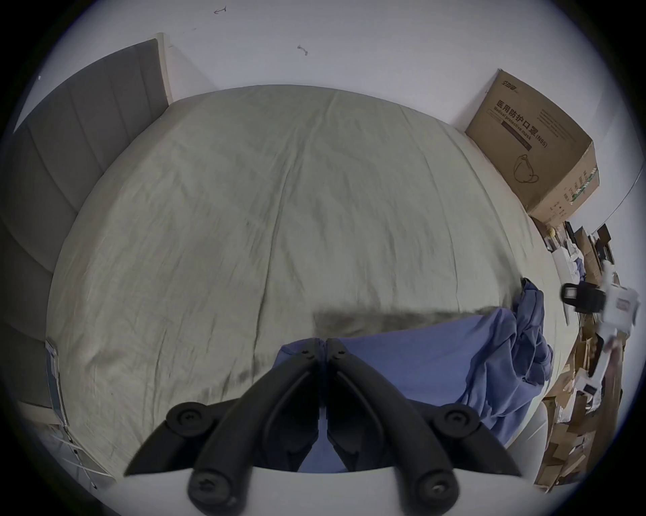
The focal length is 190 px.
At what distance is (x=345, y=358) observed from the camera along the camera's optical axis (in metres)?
0.082

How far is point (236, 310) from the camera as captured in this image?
179 millimetres

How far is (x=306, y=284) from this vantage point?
0.203 m

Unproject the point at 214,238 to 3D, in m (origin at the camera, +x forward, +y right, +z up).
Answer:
(0.210, -0.134, 0.025)

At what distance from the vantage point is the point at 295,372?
0.072m

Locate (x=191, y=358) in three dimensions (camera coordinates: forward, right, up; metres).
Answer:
(0.146, -0.133, -0.101)

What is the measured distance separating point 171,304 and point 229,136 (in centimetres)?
34.4

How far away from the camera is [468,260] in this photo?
0.857 feet

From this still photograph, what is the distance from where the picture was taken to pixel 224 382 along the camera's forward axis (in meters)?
0.143

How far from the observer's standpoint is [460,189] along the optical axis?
0.360 meters

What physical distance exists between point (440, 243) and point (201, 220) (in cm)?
35.1

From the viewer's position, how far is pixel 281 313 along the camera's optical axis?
0.186 metres

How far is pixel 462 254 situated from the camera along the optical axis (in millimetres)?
264

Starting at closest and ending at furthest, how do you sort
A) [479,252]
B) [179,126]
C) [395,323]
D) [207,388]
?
[207,388] → [395,323] → [479,252] → [179,126]

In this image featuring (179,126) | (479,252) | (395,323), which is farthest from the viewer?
(179,126)

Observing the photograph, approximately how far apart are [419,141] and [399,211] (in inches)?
13.51

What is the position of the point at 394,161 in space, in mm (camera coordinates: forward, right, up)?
(347, 148, 202)

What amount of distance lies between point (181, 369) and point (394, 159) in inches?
19.19

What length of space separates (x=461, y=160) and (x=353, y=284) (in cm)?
59.5

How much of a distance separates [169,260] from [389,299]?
272 mm

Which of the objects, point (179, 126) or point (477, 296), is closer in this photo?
point (477, 296)

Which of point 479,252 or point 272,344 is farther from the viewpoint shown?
point 479,252
